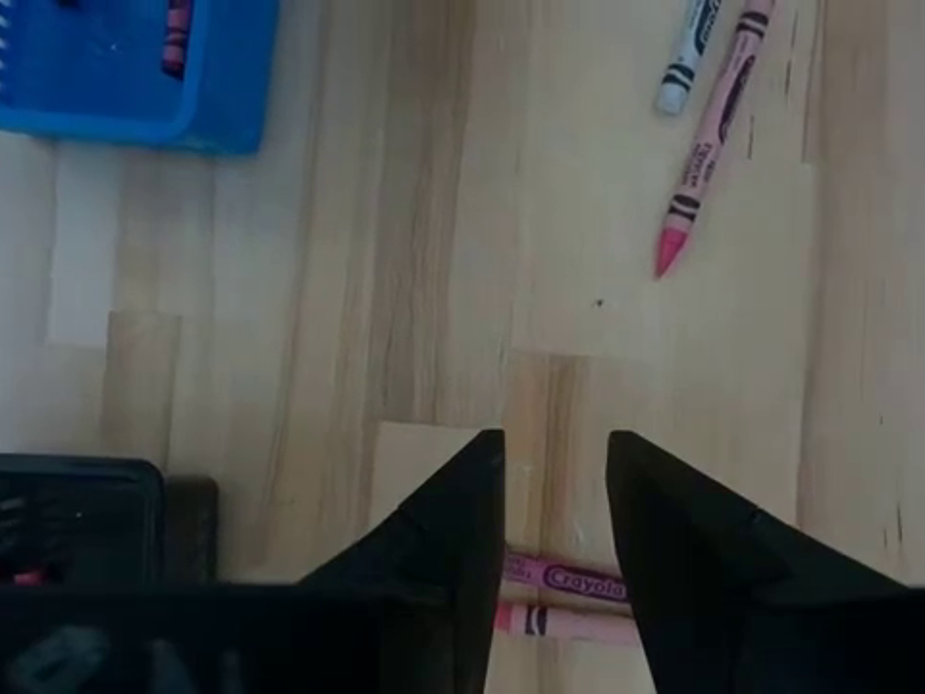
fingertip-to-pink crayon at (563, 581) distance (millimetres):
99
TCP approach offset of the black basket at (26, 519) (millimetres):
81
Up/down (gripper camera) from the gripper axis to the black basket at (26, 519):
down
required lateral move for the black basket at (26, 519):
left
